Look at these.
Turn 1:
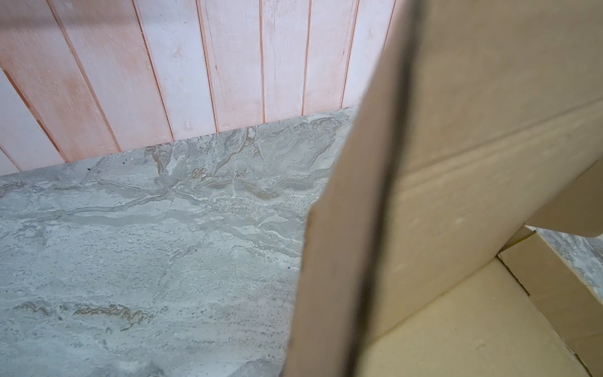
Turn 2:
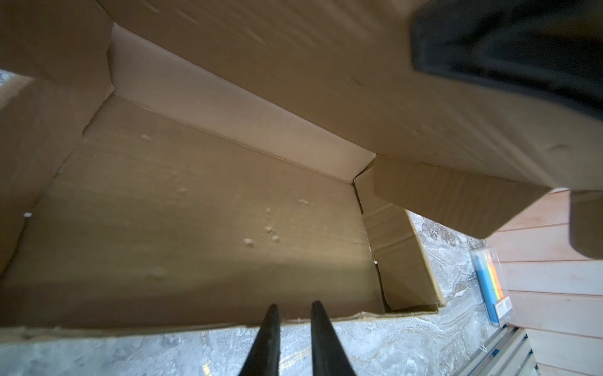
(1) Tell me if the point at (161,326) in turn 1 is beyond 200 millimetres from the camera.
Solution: Yes.
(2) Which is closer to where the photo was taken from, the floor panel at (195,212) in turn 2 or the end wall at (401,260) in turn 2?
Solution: The floor panel.
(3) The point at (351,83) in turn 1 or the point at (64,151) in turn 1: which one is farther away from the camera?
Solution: The point at (351,83) in turn 1.
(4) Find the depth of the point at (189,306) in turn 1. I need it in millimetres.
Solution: 273 millimetres.
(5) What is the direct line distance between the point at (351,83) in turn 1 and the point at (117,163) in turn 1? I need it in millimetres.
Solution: 379 millimetres.
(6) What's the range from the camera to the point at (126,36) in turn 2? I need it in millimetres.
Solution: 121 millimetres.
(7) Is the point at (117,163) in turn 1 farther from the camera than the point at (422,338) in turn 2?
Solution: Yes.
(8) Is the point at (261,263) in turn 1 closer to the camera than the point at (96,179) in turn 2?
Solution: No.
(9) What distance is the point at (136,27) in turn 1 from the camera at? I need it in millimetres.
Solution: 324 millimetres.
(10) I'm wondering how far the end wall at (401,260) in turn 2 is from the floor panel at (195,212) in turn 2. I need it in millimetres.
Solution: 199 millimetres.
